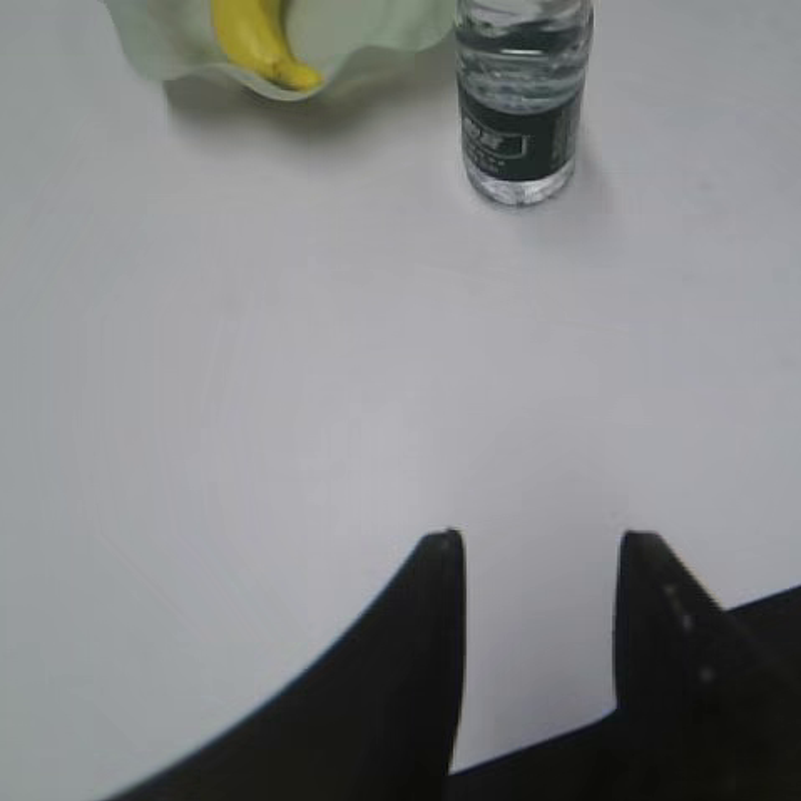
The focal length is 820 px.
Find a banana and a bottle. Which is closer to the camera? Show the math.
Banana: at (248, 25), depth ≈ 43.1 cm
Bottle: at (524, 49), depth ≈ 33.0 cm
Depths: 33.0 < 43.1
Closer: bottle
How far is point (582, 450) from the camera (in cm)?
38.5
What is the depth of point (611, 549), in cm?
36.9
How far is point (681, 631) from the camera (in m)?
0.089
